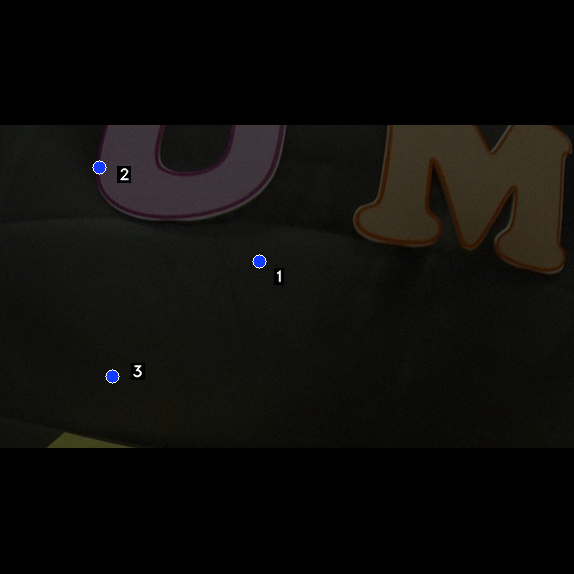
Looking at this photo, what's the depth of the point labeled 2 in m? 0.399 m
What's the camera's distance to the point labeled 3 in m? 0.394 m
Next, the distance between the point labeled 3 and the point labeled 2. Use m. 0.328 m
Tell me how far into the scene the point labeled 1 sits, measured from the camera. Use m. 0.394 m
